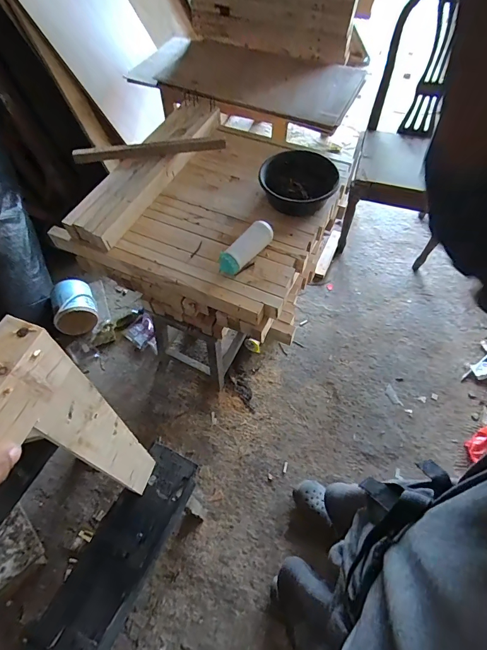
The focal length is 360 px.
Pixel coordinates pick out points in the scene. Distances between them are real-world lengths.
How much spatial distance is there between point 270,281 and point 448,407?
1103 millimetres

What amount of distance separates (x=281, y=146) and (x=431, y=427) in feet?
4.249

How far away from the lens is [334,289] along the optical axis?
1.873 m

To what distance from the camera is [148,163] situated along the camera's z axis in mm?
1237

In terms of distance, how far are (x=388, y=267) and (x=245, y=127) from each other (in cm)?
117.9

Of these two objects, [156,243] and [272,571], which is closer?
[156,243]

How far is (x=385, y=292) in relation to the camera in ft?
6.105

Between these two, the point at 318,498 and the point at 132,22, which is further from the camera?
the point at 132,22

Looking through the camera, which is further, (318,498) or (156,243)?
(318,498)

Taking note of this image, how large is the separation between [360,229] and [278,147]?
0.928 meters

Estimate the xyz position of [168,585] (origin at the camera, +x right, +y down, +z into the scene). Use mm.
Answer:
(-259, 904, 1246)

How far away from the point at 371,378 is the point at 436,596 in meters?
1.464

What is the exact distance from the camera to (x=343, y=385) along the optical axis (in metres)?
1.607

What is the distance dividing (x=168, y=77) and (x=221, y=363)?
124.8cm

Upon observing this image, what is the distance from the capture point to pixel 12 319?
0.921ft

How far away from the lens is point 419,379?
1.624m

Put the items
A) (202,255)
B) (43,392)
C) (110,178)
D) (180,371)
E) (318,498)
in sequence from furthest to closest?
1. (180,371)
2. (318,498)
3. (110,178)
4. (202,255)
5. (43,392)

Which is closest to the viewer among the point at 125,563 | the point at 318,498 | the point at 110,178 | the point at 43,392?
the point at 43,392

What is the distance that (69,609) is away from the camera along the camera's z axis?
1.884ft

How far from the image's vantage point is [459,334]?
1.750 m

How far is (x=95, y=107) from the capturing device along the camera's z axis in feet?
5.985

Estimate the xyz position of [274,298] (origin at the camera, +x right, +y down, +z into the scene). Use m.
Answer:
(0.085, -0.071, 0.974)

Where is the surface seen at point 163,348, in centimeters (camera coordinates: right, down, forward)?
(-34.4, 9.9, 155.1)
